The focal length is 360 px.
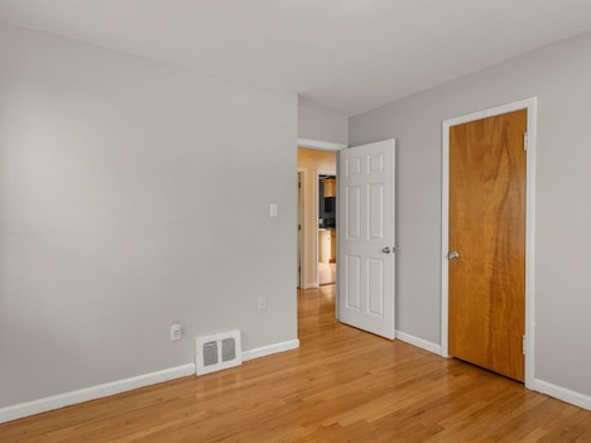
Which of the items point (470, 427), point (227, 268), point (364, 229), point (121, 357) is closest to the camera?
point (470, 427)

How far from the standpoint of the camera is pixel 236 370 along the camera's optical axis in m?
2.98

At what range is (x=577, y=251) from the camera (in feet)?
7.74

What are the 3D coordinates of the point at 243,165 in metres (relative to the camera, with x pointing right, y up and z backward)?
(-0.46, 0.49, -3.15)

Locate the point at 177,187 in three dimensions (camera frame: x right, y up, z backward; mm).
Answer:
(-931, 270, -2834)

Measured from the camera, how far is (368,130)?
13.2 ft

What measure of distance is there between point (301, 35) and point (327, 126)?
5.86 ft

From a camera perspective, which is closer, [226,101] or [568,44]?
[568,44]

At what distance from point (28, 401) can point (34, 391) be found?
0.21 feet

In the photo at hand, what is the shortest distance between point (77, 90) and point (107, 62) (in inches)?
11.9

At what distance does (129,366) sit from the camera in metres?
2.65

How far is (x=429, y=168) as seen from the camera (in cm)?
335

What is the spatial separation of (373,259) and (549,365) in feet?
5.74

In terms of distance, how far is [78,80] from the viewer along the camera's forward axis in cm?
245

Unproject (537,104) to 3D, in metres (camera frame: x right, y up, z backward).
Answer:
(1.74, 0.85, -2.53)

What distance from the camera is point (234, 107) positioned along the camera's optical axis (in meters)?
3.11

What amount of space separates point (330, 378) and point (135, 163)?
222 centimetres

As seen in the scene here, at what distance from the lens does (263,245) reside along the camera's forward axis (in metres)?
3.28

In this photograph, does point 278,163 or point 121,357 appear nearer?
point 121,357

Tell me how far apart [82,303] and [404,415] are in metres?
2.27

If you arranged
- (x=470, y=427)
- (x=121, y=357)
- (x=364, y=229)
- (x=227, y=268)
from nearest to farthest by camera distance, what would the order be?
(x=470, y=427), (x=121, y=357), (x=227, y=268), (x=364, y=229)

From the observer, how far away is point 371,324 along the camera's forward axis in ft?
12.6

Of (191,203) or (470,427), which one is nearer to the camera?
(470,427)
